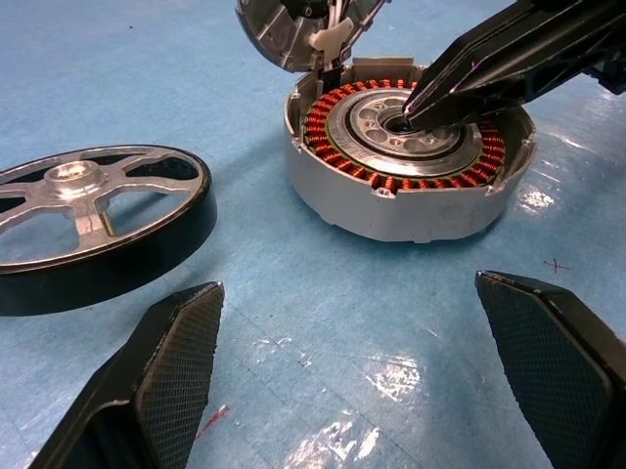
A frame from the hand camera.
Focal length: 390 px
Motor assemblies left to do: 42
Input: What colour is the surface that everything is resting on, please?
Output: Blue
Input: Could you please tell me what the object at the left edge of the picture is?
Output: A spoked metal wheel with a black rim
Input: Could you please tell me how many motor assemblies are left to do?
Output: 42 motor assemblies
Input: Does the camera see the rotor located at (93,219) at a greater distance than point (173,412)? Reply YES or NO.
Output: YES
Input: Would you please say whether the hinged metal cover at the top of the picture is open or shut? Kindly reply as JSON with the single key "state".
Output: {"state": "open"}
